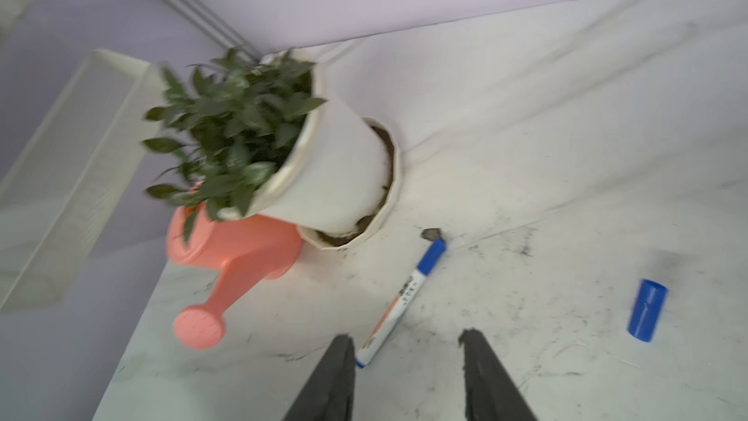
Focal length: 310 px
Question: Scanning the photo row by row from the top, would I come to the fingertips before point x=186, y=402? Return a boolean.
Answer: True

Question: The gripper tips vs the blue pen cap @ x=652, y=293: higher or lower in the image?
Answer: Lower

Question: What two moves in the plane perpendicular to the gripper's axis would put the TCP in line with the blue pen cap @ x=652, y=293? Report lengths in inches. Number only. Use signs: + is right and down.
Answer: 6.6, 2.9

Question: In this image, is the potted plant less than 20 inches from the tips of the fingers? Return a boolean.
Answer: True

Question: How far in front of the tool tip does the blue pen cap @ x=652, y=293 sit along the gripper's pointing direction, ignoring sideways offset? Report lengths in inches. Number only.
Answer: 3.7

